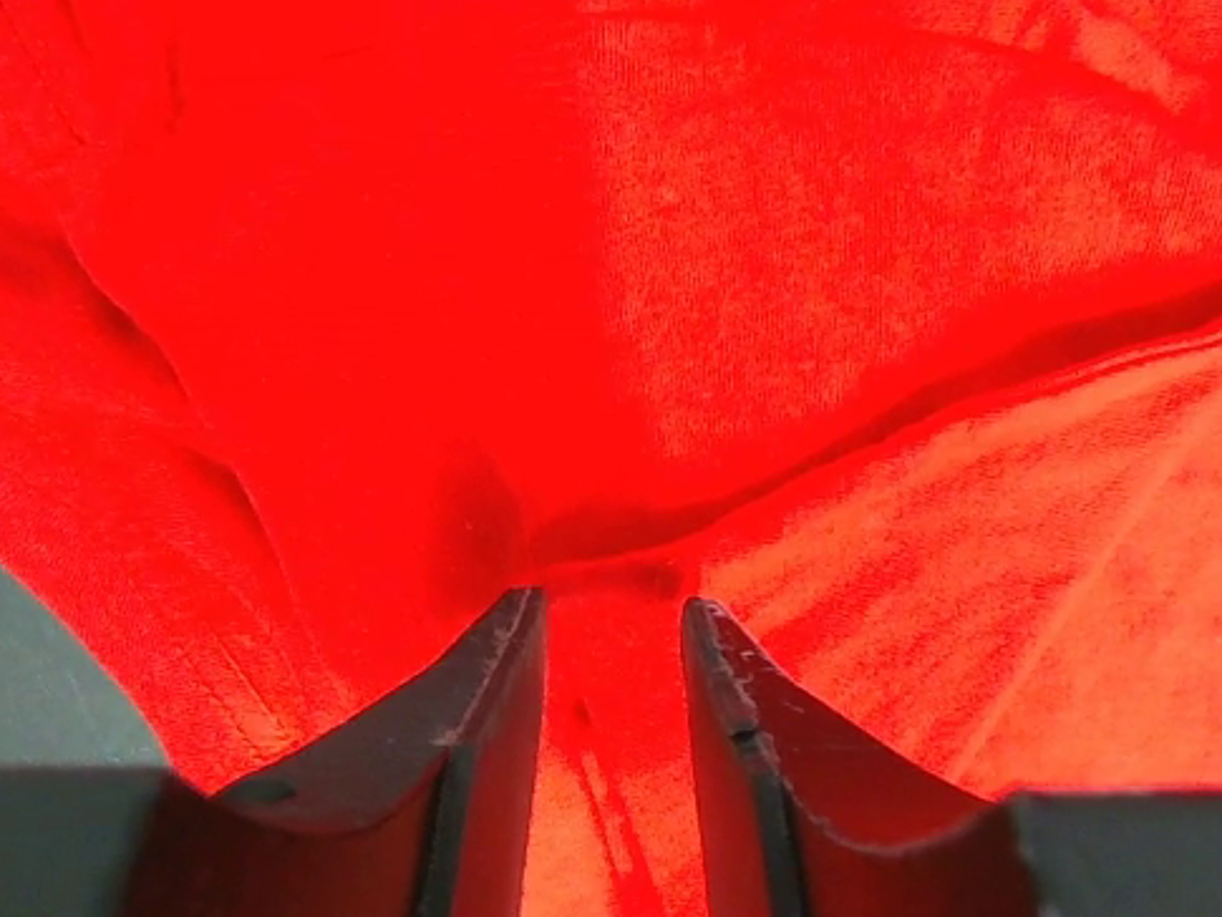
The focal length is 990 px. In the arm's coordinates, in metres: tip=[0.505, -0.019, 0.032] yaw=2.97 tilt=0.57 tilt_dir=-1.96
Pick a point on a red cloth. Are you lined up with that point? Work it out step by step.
Red cloth: pixel (910, 270)
Going straight down, the gripper lands at: (605, 592)
Gap right in the picture ≈ 0.046 m
Gap up in the picture ≈ 0.052 m
Picture right, in the arm's axes = (cos(yaw), sin(yaw)) = (cos(2.97), sin(2.97)) = (-0.985, 0.171)
Picture up, in the arm's axes = (-sin(yaw), cos(yaw)) = (-0.171, -0.985)
Move = gap right × picture right + gap up × picture up = 0.046 × (-0.985, 0.171) + 0.052 × (-0.171, -0.985) = (-0.054, -0.043) m
Target = tip + move = (0.505, -0.019) + (-0.054, -0.043) = (0.451, -0.062) m
Length of the move = √((-0.054)² + (-0.043)²) = 0.069 m
Lined up (within 0.02 m)? 0.069 ≥ 0.02, so no
